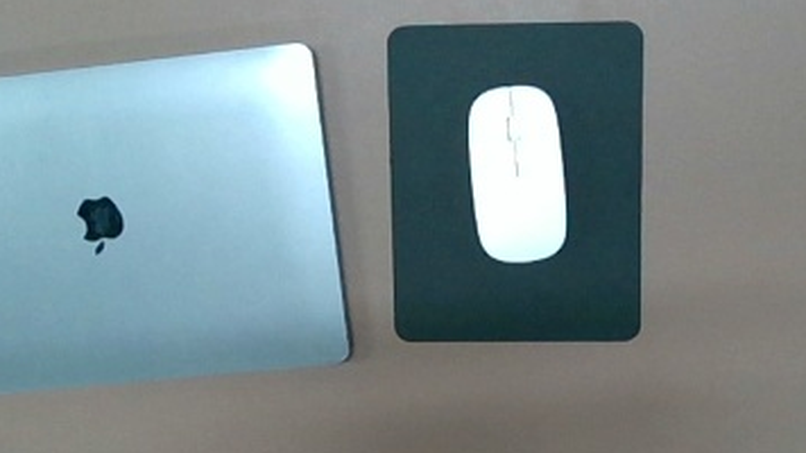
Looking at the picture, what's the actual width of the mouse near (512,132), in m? Around 0.058 m across.
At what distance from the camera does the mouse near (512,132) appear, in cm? It's about 56.2 cm away.
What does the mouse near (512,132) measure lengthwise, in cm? It measures roughly 11.2 cm.
